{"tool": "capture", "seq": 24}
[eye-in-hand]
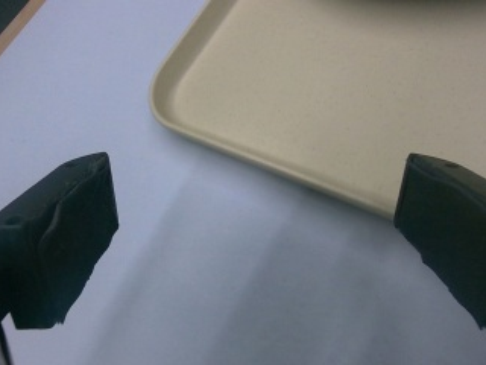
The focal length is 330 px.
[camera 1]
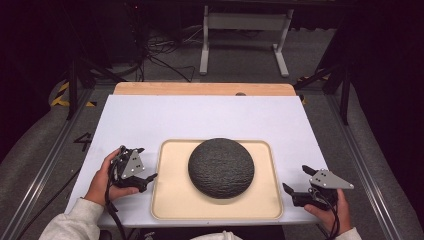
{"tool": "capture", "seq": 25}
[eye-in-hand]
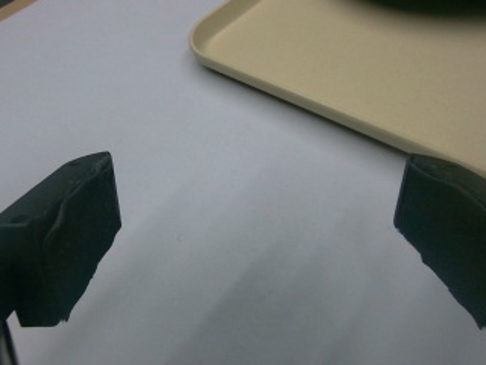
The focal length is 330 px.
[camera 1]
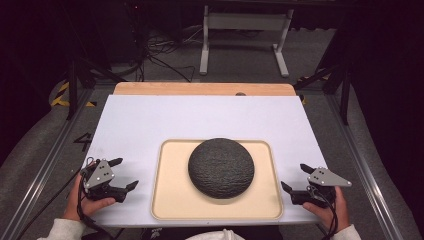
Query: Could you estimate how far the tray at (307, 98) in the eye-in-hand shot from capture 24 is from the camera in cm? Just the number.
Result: 15.5
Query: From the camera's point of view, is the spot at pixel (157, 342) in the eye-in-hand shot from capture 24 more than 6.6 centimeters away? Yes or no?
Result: yes
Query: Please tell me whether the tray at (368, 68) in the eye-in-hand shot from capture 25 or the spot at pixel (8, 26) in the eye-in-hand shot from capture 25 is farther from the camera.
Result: spot at pixel (8, 26) in the eye-in-hand shot from capture 25
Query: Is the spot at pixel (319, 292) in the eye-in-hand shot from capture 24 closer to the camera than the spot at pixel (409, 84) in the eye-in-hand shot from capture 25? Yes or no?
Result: yes
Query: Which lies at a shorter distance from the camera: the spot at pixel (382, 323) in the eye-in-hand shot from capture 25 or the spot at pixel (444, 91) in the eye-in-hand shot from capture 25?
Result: spot at pixel (382, 323) in the eye-in-hand shot from capture 25
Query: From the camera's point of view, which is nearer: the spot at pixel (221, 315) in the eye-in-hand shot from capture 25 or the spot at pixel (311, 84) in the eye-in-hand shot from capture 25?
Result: spot at pixel (221, 315) in the eye-in-hand shot from capture 25
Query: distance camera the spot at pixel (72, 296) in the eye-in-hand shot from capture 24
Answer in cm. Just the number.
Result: 7.3
